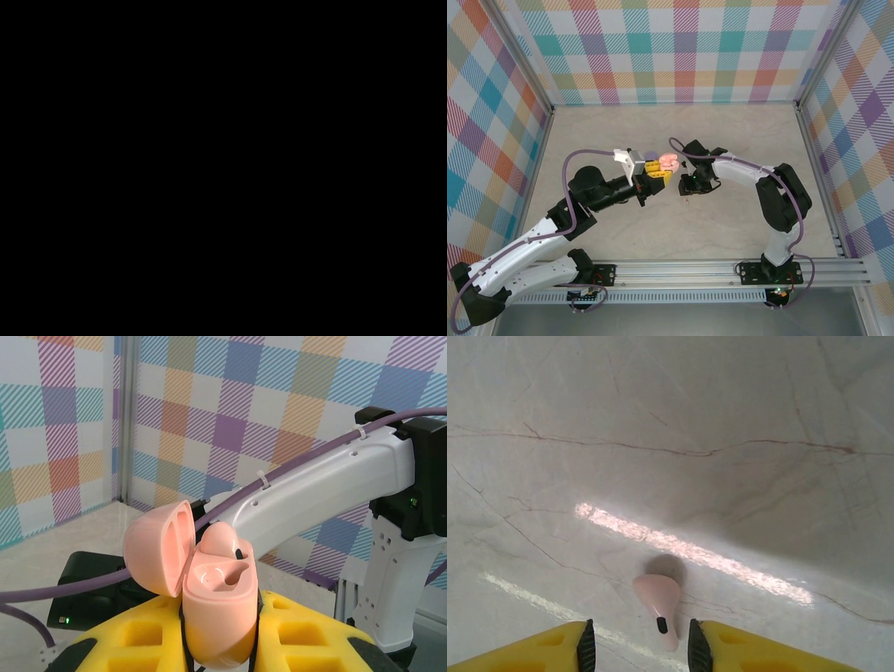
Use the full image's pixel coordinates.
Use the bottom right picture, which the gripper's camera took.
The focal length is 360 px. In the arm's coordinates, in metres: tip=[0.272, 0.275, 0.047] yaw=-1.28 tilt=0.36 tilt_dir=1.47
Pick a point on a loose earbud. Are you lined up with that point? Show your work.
Loose earbud: pixel (656, 596)
Where the gripper would land: (670, 581)
Gap right in the image ≈ -0.003 m
Gap up in the image ≈ -0.004 m
Image right, in the arm's axes = (cos(yaw), sin(yaw)) = (cos(-1.28), sin(-1.28)) = (0.287, -0.958)
Image up, in the arm's axes = (-sin(yaw), cos(yaw)) = (0.958, 0.287)
Move = gap right × image right + gap up × image up = -0.003 × (0.287, -0.958) + (-0.004) × (0.958, 0.287) = (-0.005, 0.002) m
New position = tip + move = (0.272, 0.275) + (-0.005, 0.002) = (0.267, 0.277) m
Distance to move = √((-0.005)² + 0.002²) = 0.005 m
Lined up (within 0.02 m)? 0.005 < 0.02, so yes
